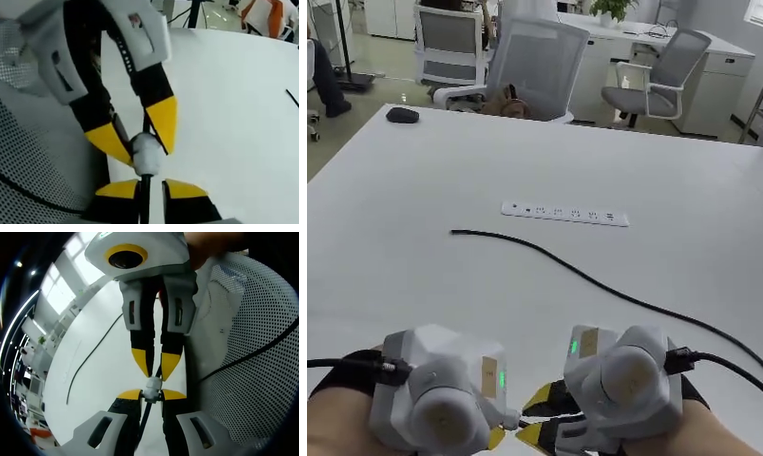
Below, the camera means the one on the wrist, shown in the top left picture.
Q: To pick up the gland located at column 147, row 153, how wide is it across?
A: roughly 2.4 cm
